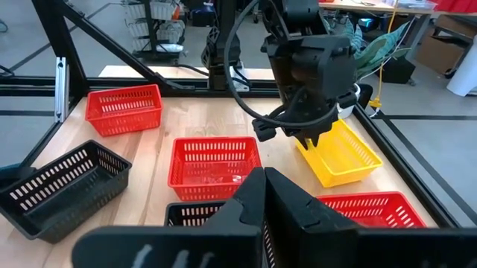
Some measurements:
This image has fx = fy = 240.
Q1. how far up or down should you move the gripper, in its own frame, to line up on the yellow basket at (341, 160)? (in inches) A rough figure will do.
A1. Down by 7 inches.

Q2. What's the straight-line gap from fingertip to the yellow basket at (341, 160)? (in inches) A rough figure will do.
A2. 17 inches.

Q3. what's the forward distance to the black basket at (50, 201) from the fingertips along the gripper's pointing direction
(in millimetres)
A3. 228 millimetres.

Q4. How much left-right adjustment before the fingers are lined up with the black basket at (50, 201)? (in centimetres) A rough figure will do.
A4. Left by 32 centimetres.

